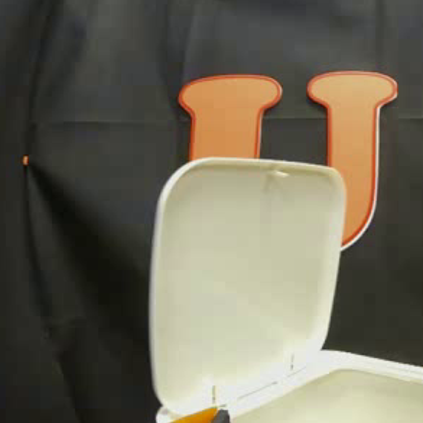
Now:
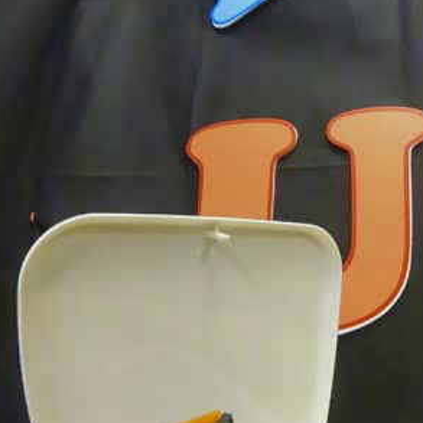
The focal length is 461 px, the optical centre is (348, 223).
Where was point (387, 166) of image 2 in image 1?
[359, 121]
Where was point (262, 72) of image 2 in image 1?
[249, 34]
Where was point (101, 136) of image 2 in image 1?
[96, 86]
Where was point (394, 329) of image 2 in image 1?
[363, 256]
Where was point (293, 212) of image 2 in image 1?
[277, 158]
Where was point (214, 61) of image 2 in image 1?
[204, 21]
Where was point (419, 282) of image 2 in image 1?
[382, 216]
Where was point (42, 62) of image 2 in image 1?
[35, 15]
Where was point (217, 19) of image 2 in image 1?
out of view
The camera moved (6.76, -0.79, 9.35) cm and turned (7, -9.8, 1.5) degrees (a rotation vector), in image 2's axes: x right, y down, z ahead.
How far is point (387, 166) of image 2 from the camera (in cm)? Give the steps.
Same point in image 1: (359, 121)
Lens distortion: too large to triangulate
Estimated depth ≈ 49.1 cm
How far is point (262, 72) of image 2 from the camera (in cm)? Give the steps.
Same point in image 1: (249, 34)
Lens distortion: too large to triangulate
Estimated depth ≈ 53.4 cm
